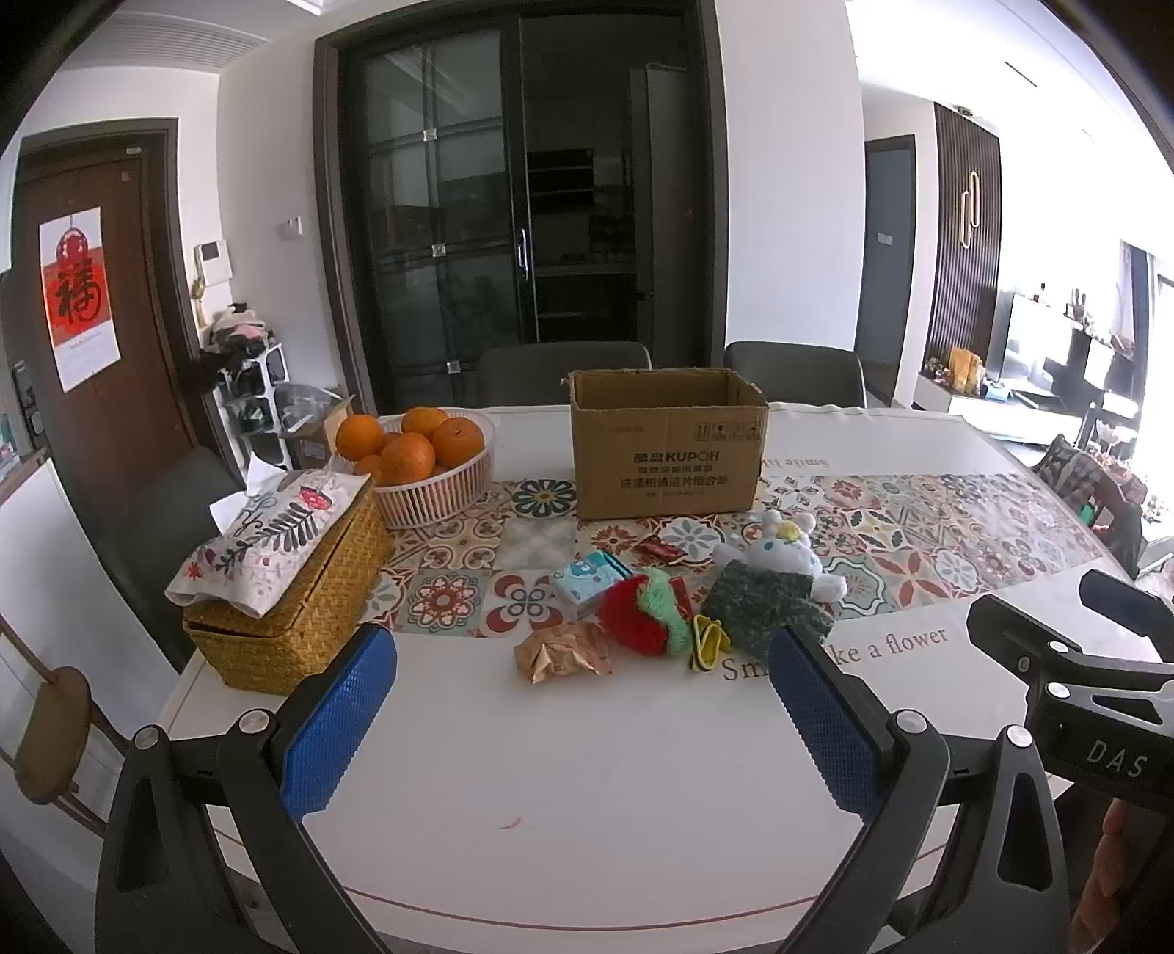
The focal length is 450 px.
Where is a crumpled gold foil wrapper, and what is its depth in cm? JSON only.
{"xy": [562, 654], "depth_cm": 36.6}
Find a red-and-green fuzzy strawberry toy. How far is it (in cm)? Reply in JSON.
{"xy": [643, 613], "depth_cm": 37.1}
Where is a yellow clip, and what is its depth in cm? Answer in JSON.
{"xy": [709, 643], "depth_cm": 38.5}
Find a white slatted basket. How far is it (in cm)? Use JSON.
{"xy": [434, 489], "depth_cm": 54.5}
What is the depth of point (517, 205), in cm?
141.7
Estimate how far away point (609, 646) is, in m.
0.407
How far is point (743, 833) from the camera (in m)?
0.246
